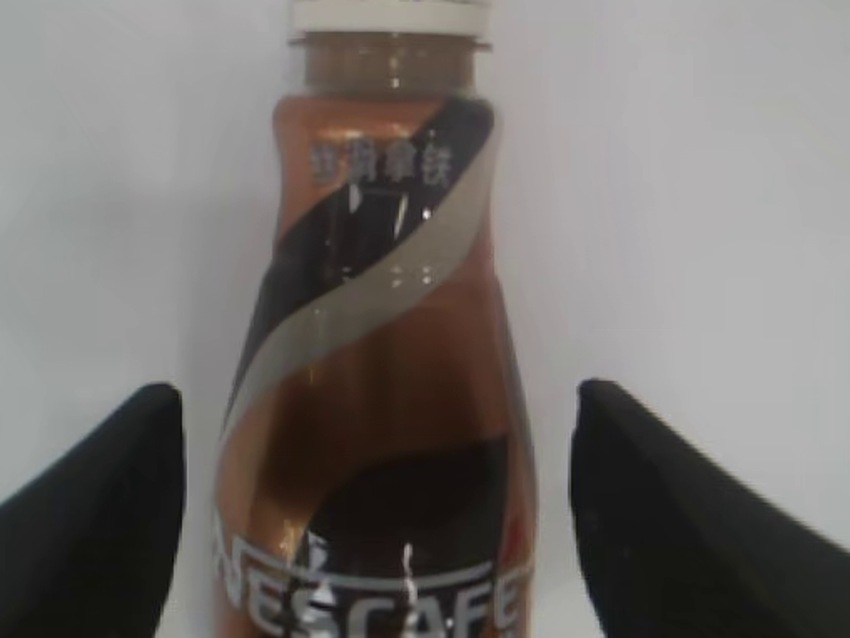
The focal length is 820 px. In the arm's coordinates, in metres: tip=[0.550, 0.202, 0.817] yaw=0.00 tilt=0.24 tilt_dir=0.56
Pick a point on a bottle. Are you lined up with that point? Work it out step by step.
Bottle: at (373, 523)
Going straight down, the gripper lands at: (377, 435)
Gap right in the image ≈ -0.001 m
Gap up in the image ≈ -0.013 m
Image right, in the arm's axes = (cos(yaw), sin(yaw)) = (cos(0.00), sin(0.00)) = (1.000, 0.000)
Image up, in the arm's axes = (-sin(yaw), cos(yaw)) = (0.000, 1.000)
Move = gap right × image right + gap up × image up = -0.001 × (1.000, 0.000) + (-0.013) × (0.000, 1.000) = (-0.001, -0.013) m
Goal = tip + move = (0.550, 0.202) + (-0.001, -0.013) = (0.549, 0.189) m
Length of the move = √((-0.001)² + (-0.013)²) = 0.013 m
Lined up (within 0.02 m)? 0.013 < 0.02, so yes
